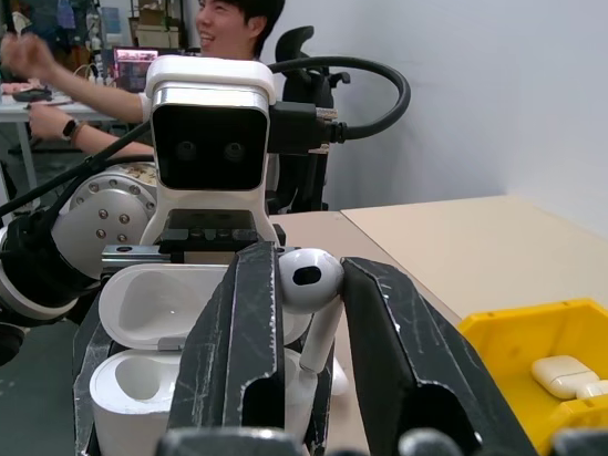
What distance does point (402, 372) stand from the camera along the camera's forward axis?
0.062m

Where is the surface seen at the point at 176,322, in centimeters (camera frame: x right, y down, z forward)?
(-3.7, 2.8, 12.6)

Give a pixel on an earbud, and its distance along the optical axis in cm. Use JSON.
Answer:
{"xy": [310, 279], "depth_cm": 9.6}

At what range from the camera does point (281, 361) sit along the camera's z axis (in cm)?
6.0

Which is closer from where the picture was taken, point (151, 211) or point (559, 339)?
point (151, 211)

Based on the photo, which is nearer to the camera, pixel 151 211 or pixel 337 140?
pixel 337 140

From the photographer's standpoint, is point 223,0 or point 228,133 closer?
point 228,133

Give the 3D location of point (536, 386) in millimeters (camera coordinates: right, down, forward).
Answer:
(212, 145, 402)

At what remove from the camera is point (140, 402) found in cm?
10.1

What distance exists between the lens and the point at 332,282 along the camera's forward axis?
0.317 ft

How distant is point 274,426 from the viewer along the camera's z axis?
6.1cm

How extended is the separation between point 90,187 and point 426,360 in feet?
0.720

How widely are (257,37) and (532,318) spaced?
0.821m

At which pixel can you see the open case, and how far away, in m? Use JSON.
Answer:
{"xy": [156, 389], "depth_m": 0.114}

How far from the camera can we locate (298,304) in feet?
0.315

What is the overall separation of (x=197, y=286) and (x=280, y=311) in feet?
0.218

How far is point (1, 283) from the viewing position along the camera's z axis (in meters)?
0.246

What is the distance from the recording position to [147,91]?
145 millimetres

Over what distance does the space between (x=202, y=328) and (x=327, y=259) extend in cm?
4.0
